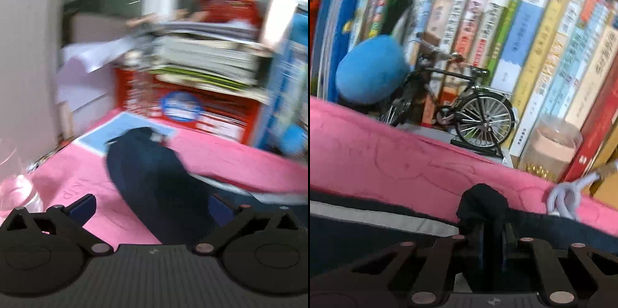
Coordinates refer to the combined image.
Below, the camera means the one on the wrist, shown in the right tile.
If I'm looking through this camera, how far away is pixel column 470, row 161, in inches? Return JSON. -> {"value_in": 8.1}
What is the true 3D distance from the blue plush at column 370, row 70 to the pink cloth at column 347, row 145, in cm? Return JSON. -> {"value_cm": 8.2}
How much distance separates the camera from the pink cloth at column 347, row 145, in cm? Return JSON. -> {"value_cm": 18.2}
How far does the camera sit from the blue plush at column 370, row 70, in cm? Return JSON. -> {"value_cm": 21.3}
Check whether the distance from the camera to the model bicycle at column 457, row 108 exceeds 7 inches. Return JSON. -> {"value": true}
